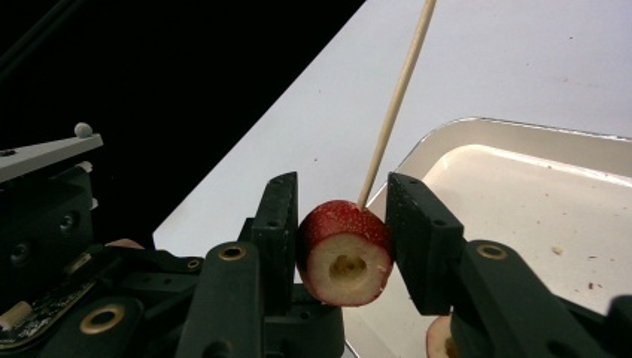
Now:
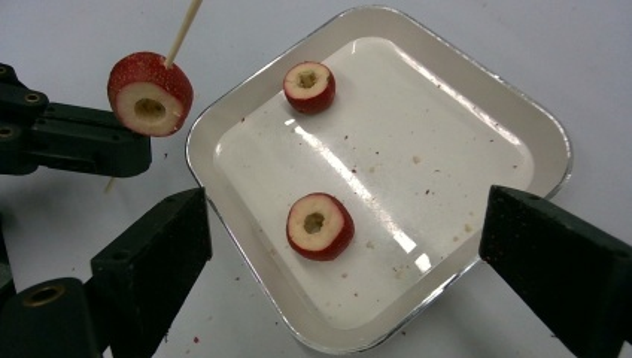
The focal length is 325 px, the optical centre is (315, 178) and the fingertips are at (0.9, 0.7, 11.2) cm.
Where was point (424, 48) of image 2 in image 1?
[516, 139]
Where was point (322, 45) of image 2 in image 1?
[415, 169]
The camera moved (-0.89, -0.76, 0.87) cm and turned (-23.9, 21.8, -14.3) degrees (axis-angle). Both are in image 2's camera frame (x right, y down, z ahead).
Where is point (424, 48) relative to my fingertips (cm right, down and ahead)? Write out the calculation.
In image 1: (516, 139)
Lens distortion: small
With the camera's turn undone = (516, 139) rotated by (23.9, -21.8, 14.3) degrees = (403, 41)
Parallax in x = 403 − 424 = -21 px
Pixels from centre = 403 − 315 = 88 px
Depth = (focal length × move right − pixels from centre × move ahead) / parallax = (325 × (-0.89) − 88 × 0.87) / (-21) = (-289.25 − 76.56) / (-21) = -365.81 / (-21) = 17.4 cm
Right of the camera = (x − centre x) × depth / focal length = (424 − 315) × 17.4 / 325 = 5.8 cm
Down from the camera = (y − centre y) × depth / focal length = (48 − 178) × 17.4 / 325 = -7.0 cm
Offset = (right, down, depth) − fingertips = (5.8, -7.0, 17.4) − (0.9, 0.7, 11.2) = (4.9, -7.7, 6.2) cm
Would the fingertips close on that exact spot? no
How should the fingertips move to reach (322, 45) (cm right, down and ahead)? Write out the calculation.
In image 1: (415, 169)
Lens distortion: small
With the camera's turn undone = (415, 169) rotated by (23.9, -21.8, 14.3) degrees = (308, 38)
Parallax in x = 308 − 322 = -14 px
Pixels from centre = 308 − 315 = -7 px
Depth = (focal length × move right − pixels from centre × move ahead) / parallax = (325 × (-0.89) − (-7) × 0.87) / (-14) = (-289.25 − (-6.09)) / (-14) = -283.16 / (-14) = 20.2 cm
Right of the camera = (x − centre x) × depth / focal length = (322 − 315) × 20.2 / 325 = 0.4 cm
Down from the camera = (y − centre y) × depth / focal length = (45 − 178) × 20.2 / 325 = -8.3 cm
Offset = (right, down, depth) − fingertips = (0.4, -8.3, 20.2) − (0.9, 0.7, 11.2) = (-0.5, -9.0, 9.0) cm
Would the fingertips close on that exact spot? no
